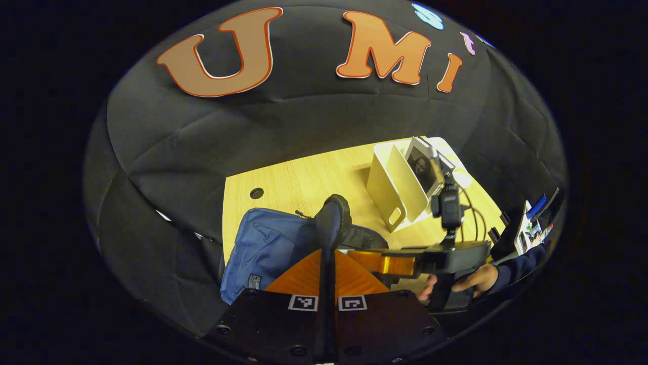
Looking at this photo, what's the depth of the spot at (301,265)? Round it. Write numbers in words.
eleven centimetres
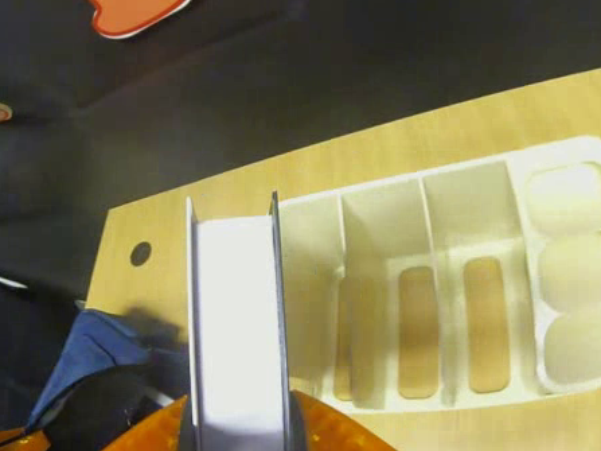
Looking at this photo, what's the depth of the spot at (449,186)? Round it. Write numbers in words.
thirty-nine centimetres
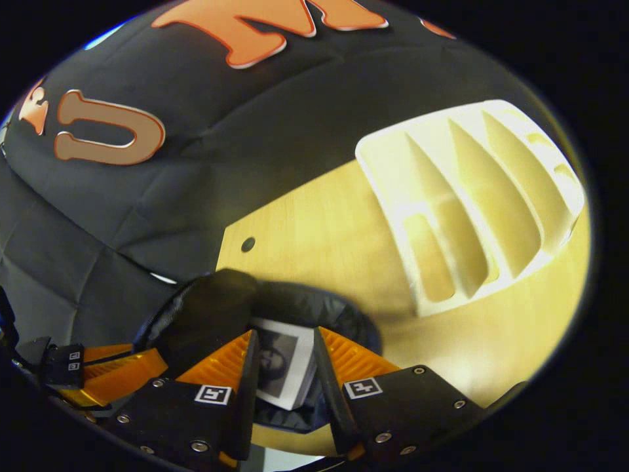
Looking at this photo, what's the depth of the spot at (117,235)? Round it. Write numbers in words.
forty-eight centimetres
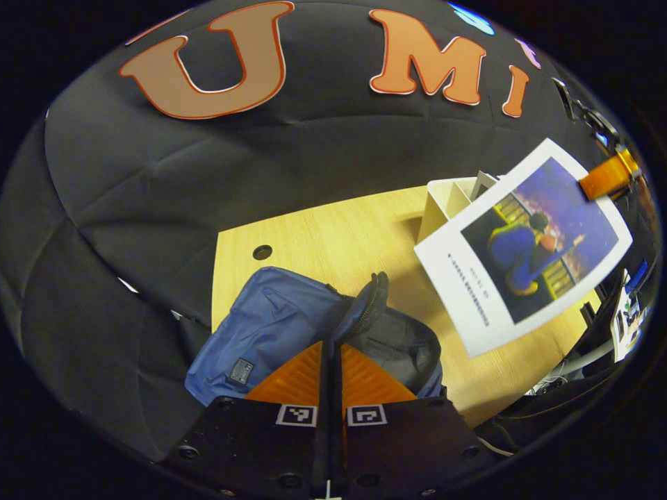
Looking at this photo, what's the depth of the spot at (436,223)? Round it. Write numbers in words.
forty-six centimetres
